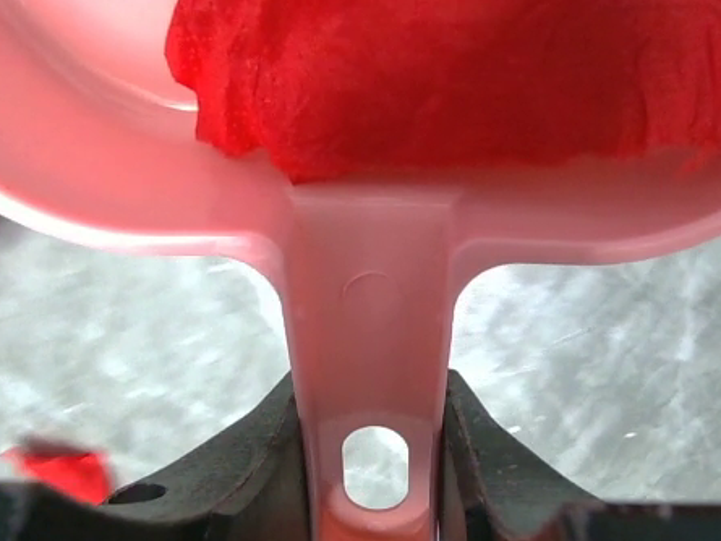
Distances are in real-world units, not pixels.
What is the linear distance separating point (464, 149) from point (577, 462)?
187 millimetres

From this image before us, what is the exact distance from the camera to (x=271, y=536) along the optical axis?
0.087 meters

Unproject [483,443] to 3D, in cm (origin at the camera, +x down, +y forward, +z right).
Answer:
(2.6, 9.4, 1.9)

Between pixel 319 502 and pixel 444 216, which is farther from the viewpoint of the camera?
pixel 319 502

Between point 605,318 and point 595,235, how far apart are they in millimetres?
131

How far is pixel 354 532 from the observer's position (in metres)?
0.121

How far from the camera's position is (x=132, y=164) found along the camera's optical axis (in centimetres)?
10.6

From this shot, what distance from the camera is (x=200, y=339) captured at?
24.6 cm

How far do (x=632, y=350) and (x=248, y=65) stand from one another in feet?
0.568

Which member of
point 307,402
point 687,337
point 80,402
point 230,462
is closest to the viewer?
point 230,462

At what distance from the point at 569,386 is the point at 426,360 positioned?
140 mm

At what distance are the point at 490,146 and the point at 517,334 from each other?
135 mm

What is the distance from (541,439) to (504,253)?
0.165 meters

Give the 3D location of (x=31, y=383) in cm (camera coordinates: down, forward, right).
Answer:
(4.7, 27.0, -13.6)

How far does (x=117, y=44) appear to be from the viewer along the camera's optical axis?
4.37 inches

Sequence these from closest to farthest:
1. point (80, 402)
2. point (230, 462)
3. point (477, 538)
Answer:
point (477, 538), point (230, 462), point (80, 402)

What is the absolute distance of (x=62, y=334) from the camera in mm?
256

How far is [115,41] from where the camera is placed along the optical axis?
0.364ft

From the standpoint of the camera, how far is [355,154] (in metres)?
0.100

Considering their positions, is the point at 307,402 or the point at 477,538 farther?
the point at 307,402

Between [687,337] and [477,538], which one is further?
[687,337]

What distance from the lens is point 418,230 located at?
99 millimetres

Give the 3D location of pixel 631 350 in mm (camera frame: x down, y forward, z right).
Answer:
(28, 216, 96)
